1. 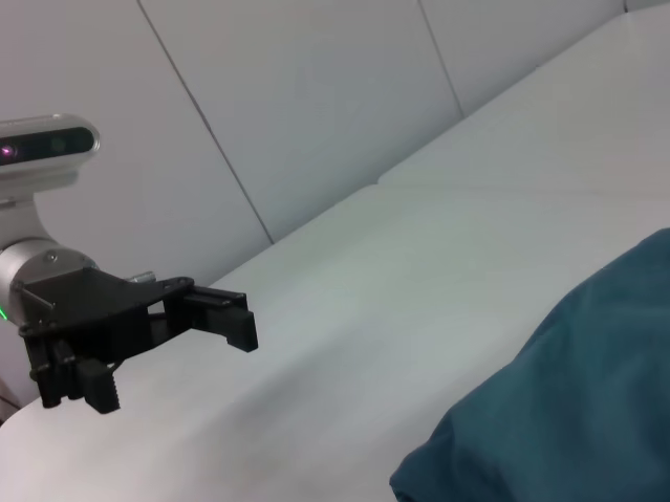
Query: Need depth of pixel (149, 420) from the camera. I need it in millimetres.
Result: 606 millimetres
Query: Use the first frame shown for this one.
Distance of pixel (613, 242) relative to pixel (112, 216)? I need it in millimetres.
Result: 629 millimetres
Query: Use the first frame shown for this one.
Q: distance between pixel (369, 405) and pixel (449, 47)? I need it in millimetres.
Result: 742 millimetres
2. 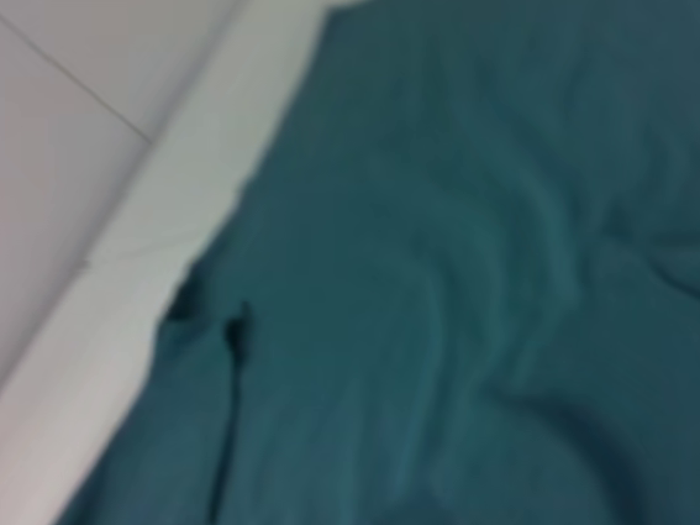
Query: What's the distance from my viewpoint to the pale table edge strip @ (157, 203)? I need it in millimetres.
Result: 864 millimetres
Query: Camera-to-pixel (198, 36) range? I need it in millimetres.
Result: 1119 millimetres
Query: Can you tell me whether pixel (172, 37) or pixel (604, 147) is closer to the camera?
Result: pixel (604, 147)
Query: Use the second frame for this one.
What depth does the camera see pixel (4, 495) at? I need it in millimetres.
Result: 668 millimetres
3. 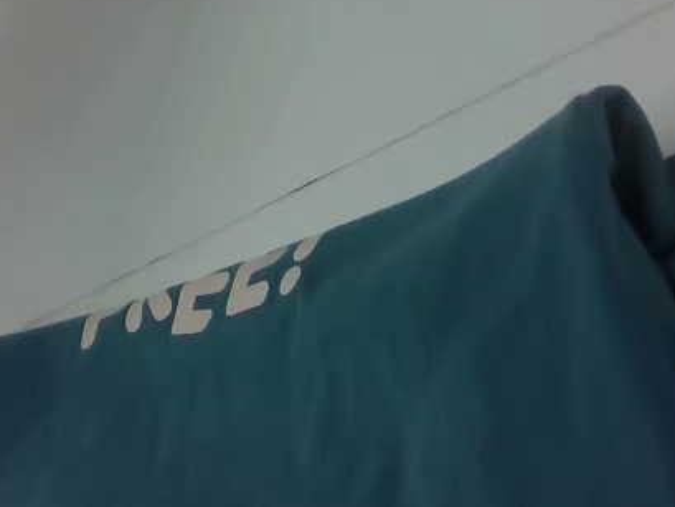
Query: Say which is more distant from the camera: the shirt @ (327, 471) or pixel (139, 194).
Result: pixel (139, 194)
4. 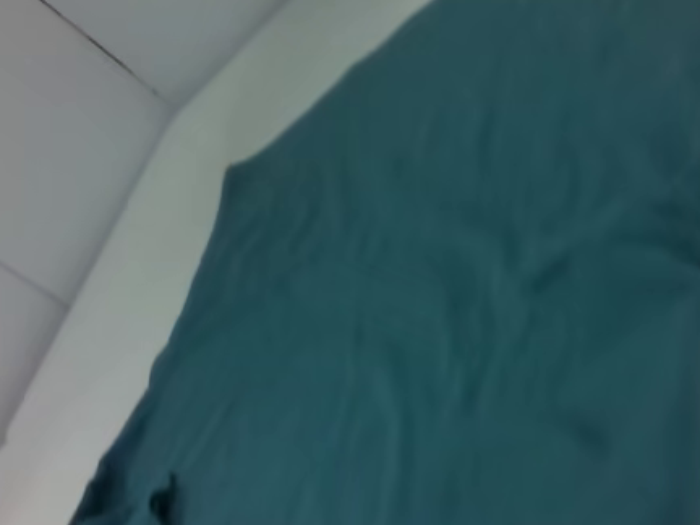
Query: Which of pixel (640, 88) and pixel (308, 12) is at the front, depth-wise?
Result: pixel (640, 88)
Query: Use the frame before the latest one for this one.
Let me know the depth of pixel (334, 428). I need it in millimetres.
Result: 386 millimetres
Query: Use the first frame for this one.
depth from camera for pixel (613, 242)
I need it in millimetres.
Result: 503 millimetres
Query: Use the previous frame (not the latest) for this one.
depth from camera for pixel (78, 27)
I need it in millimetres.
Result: 884 millimetres
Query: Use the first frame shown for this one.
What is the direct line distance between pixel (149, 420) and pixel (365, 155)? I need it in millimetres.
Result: 553 millimetres
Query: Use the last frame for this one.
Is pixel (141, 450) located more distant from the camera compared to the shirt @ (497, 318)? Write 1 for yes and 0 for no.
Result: 1
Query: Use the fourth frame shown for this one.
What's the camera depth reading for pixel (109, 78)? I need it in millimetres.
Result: 1422 millimetres
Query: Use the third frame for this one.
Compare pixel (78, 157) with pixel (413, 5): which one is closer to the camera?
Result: pixel (413, 5)
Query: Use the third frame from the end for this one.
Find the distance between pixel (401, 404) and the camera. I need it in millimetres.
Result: 378 millimetres
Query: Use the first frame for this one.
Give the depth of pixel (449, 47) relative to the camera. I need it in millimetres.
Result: 1035 millimetres
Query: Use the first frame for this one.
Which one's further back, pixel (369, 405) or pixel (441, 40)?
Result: pixel (441, 40)
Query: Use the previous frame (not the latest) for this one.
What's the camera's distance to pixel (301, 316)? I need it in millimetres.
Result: 436 millimetres
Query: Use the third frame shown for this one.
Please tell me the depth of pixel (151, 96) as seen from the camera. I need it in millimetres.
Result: 693 millimetres
